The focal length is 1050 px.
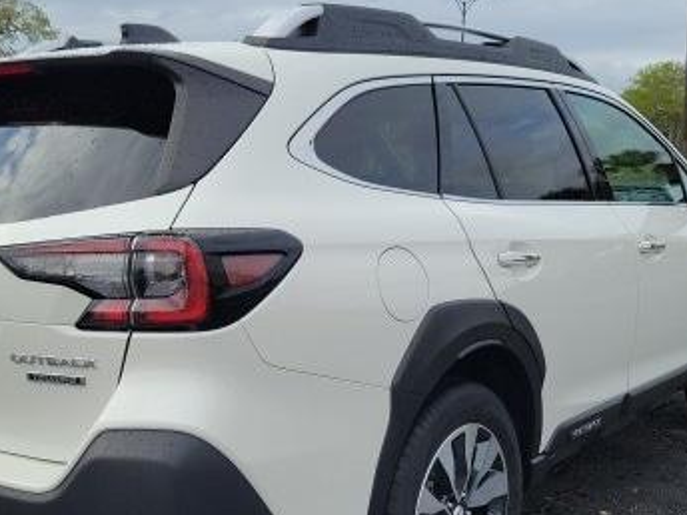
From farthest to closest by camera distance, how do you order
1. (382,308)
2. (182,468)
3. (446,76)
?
1. (446,76)
2. (382,308)
3. (182,468)

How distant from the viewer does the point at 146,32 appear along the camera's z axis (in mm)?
3063

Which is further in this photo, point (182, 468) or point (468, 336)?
point (468, 336)

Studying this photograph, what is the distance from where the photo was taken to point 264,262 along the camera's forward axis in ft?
7.74

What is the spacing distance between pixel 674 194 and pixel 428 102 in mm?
1815

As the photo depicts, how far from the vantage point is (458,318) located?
284 centimetres

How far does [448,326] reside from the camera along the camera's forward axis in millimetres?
2796

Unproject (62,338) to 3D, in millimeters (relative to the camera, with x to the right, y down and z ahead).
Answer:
(-616, 177, 2277)

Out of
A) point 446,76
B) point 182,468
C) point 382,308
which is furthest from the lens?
point 446,76

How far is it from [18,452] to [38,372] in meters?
0.21

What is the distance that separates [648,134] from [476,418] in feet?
6.90

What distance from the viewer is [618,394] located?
3.93 meters

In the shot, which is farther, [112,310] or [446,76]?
[446,76]

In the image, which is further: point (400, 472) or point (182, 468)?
point (400, 472)

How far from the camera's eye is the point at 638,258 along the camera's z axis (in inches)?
157

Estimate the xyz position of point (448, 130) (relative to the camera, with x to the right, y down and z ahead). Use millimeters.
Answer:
(316, -381, 3225)

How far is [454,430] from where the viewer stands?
2885 millimetres

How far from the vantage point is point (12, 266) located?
2320 millimetres

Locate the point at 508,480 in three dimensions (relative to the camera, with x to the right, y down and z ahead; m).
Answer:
(0.50, 0.68, 3.18)

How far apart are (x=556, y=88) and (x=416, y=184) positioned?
122 centimetres

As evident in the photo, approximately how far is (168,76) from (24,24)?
1987 inches

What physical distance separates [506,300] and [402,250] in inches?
20.1

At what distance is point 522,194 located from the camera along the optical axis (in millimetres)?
3442
